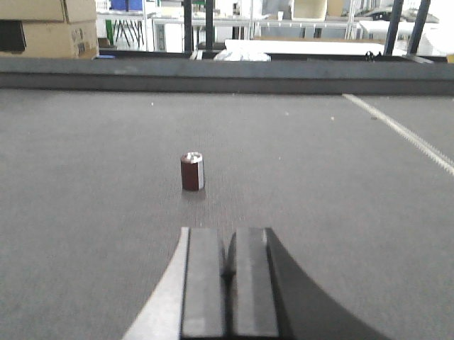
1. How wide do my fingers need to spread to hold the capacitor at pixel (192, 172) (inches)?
1.2 inches
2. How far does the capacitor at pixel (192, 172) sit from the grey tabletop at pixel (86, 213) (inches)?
5.4 inches
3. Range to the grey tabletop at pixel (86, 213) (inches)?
17.1 inches
